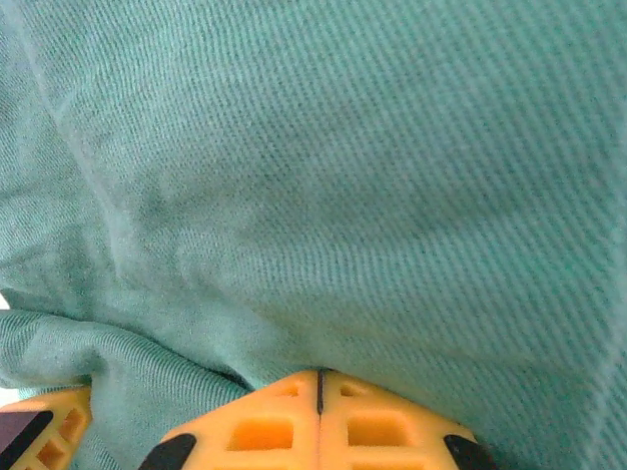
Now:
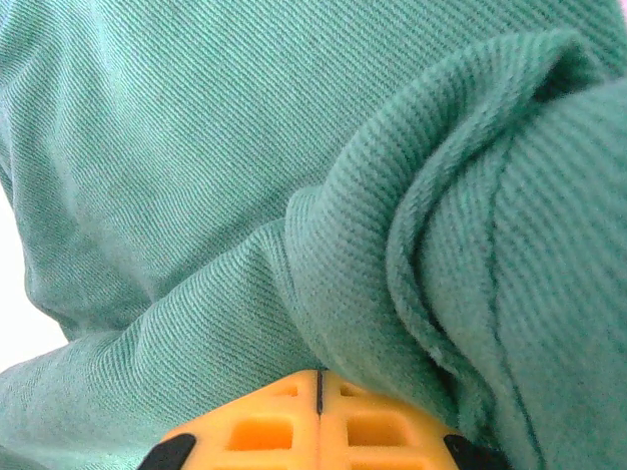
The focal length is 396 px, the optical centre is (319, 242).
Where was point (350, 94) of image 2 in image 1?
out of view
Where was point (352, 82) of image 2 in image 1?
out of view
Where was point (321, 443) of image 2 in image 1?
on the gripper
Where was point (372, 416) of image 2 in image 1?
moved
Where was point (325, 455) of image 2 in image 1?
on the gripper
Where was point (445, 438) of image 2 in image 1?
on the gripper
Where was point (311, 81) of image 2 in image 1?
out of view
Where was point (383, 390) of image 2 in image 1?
moved
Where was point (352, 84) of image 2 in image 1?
out of view
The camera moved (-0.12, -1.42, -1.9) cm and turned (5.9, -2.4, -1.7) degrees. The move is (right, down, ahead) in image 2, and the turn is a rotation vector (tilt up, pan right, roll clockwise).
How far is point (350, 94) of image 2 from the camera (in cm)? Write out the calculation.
Match in image 1: out of view, so can't triangulate
Estimated depth ≈ 9.9 cm
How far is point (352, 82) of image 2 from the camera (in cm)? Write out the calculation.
Match in image 1: out of view, so can't triangulate
Estimated depth ≈ 9.9 cm
